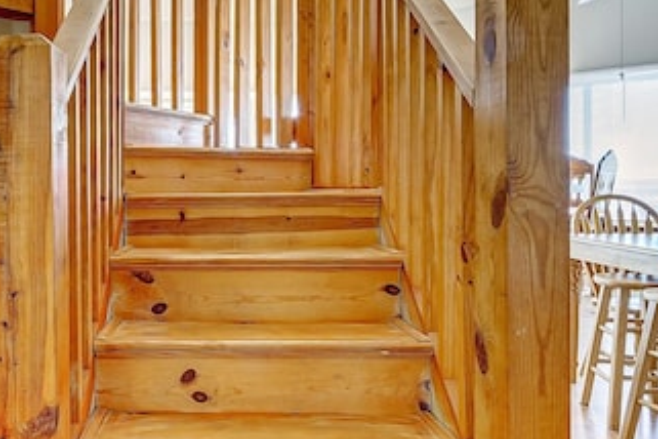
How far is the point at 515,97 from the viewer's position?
1.53 m

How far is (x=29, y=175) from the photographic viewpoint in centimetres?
131

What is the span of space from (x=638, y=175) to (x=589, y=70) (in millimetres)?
1050

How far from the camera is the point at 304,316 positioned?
86.9 inches

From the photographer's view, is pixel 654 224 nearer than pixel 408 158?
No

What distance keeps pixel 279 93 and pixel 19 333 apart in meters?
2.50

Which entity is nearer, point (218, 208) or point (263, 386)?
point (263, 386)

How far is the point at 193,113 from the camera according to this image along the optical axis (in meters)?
3.50

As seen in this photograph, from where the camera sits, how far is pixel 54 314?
4.58 ft

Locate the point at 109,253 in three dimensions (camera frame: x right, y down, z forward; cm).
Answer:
(-70, 11, 212)

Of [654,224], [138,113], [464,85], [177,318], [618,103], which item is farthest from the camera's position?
[618,103]

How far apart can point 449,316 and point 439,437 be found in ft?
0.97

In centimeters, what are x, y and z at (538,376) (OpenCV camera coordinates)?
(42, 32, 158)

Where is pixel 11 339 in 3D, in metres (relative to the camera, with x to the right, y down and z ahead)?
(-0.65, 0.25, 1.34)

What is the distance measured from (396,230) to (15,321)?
1368 millimetres

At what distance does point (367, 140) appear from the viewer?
322 cm

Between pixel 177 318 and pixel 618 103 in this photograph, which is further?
pixel 618 103

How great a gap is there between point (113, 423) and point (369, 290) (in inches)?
34.5

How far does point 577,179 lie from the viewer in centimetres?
677

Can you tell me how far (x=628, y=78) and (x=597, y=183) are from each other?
1130 mm

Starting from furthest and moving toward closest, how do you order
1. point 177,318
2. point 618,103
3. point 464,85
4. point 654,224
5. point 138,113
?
1. point 618,103
2. point 654,224
3. point 138,113
4. point 177,318
5. point 464,85

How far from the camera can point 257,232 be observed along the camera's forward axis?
2.47 metres

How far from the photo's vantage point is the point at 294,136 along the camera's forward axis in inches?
144
